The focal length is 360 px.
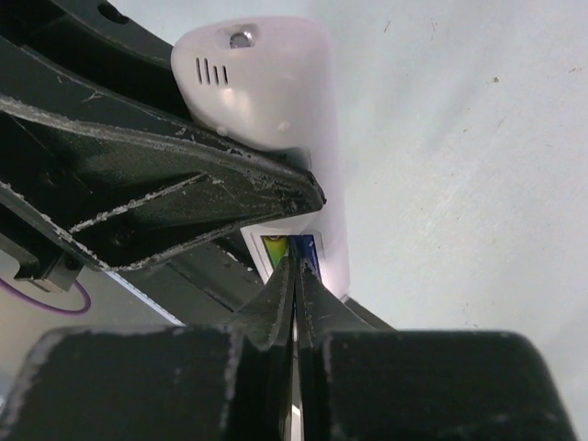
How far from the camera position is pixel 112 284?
0.46 meters

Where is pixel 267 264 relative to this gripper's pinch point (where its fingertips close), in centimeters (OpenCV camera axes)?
(-1.2, 0.1, 0.6)

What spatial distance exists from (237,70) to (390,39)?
0.892 feet

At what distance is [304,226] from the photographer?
0.453 ft

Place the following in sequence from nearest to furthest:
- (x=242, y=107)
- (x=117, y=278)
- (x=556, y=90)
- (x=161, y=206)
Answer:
(x=242, y=107), (x=161, y=206), (x=556, y=90), (x=117, y=278)

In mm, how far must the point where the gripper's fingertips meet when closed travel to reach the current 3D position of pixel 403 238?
236

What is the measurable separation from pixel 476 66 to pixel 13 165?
13.11 inches

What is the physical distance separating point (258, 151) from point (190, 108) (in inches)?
0.93

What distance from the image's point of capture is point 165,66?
0.380ft

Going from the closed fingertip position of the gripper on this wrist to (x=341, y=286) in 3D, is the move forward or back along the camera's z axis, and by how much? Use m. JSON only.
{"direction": "forward", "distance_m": 0.026}

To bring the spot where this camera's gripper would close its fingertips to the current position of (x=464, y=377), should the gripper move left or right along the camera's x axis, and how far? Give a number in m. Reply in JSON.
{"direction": "right", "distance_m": 0.016}

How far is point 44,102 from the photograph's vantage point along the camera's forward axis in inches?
3.61

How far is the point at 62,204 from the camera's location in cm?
11.5

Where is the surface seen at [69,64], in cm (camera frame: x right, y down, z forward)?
(-7.7, -5.4, 12.0)

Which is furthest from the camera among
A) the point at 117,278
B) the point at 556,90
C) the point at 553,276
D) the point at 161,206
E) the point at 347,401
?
the point at 117,278

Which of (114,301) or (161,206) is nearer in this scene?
(161,206)

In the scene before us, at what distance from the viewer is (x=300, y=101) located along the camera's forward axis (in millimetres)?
100

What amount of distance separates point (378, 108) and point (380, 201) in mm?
88

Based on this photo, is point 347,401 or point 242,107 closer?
point 347,401

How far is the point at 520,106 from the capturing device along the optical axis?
30.6 cm

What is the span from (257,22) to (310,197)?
5.1cm

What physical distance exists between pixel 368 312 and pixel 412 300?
48 mm

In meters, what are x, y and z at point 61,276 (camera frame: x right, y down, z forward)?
(-0.083, 0.019, 0.124)

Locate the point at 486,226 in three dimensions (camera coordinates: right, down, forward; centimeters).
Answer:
(17.8, 0.3, 33.8)

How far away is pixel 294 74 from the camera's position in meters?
0.10

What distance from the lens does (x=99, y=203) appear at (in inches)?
4.68

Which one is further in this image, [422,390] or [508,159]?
[508,159]
